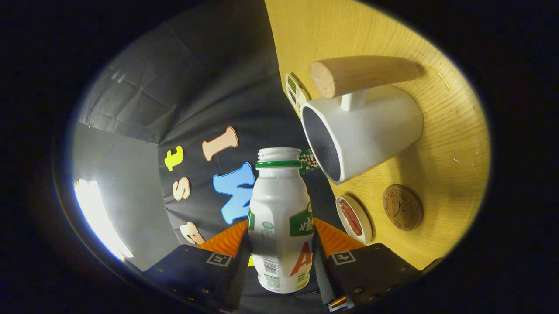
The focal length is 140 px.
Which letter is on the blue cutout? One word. W
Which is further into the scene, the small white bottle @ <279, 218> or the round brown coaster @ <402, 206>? The round brown coaster
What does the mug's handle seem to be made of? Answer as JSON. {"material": "wood"}
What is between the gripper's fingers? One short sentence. A white bottle with green markings is between the gripper's fingers.
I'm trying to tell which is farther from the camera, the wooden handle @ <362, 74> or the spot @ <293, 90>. The spot @ <293, 90>
